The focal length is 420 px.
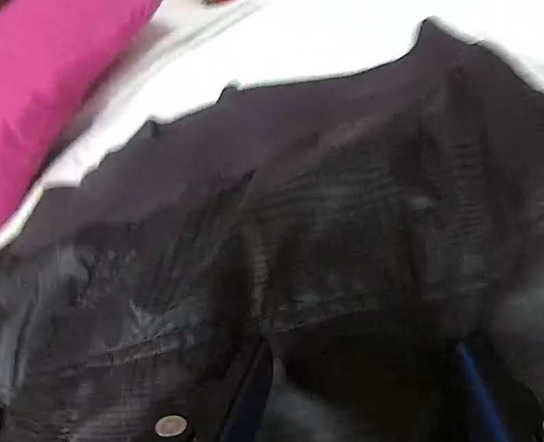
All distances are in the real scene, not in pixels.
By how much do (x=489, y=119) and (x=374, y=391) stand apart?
11.7cm

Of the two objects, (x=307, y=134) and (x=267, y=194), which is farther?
(x=307, y=134)

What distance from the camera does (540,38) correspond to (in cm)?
23.7

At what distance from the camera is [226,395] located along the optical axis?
0.088 metres

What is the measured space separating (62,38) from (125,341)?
16.86 inches

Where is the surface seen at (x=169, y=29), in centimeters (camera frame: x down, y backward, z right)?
(-26.4, -53.9, -15.3)

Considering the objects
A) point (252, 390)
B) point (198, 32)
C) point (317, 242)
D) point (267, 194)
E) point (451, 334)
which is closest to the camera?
point (252, 390)

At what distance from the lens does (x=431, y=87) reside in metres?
0.187

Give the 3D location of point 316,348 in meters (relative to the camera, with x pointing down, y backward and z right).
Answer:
(0.040, -0.130, 0.013)

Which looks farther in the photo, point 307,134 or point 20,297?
point 20,297

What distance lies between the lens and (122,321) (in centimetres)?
18.8

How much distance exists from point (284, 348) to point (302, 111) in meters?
0.155

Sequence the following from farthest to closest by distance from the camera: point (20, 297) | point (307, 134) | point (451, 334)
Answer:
point (20, 297) → point (307, 134) → point (451, 334)

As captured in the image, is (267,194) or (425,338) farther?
(267,194)

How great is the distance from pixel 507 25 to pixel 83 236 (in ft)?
1.103

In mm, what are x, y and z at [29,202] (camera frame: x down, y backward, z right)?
(-24, -477, -312)

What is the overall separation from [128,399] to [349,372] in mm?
95

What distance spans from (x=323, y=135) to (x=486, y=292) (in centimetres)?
11.7

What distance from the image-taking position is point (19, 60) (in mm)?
452

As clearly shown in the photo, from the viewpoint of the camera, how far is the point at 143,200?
25.7cm

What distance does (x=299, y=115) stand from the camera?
245 mm

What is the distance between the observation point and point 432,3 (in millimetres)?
324

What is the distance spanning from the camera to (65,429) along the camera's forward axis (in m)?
0.162
